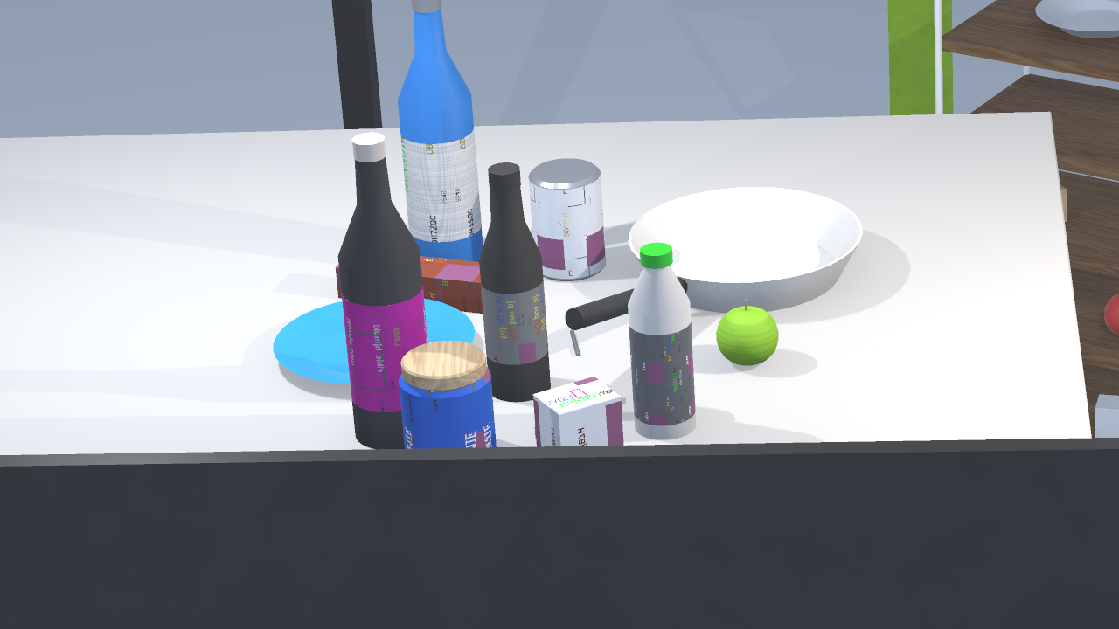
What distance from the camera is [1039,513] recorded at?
2808 millimetres

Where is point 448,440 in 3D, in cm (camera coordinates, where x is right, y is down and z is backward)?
(-10.0, 11.5, -310.3)

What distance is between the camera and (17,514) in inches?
113.71

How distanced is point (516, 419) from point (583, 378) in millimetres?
103

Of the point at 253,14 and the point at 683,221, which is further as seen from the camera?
the point at 253,14

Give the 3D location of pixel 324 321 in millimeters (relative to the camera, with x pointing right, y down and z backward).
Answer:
(-237, 7, -3453)

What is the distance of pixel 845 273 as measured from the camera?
351.0 cm

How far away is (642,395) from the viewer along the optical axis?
10.460 ft

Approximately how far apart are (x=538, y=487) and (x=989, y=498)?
1.218 ft

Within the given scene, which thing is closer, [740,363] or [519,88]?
[740,363]

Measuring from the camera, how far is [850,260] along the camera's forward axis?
11.601 ft

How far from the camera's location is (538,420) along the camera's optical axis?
10.324 ft

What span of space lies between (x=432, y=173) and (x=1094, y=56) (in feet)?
4.44

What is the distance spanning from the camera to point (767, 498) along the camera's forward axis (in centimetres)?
282.3

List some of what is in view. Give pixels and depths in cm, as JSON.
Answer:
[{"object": "box", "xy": [579, 415], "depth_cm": 311.2}, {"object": "bottle", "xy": [661, 349], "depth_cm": 315.9}]

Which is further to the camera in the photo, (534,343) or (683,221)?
(683,221)

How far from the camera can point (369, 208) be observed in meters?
3.13

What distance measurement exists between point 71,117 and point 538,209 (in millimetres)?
2806
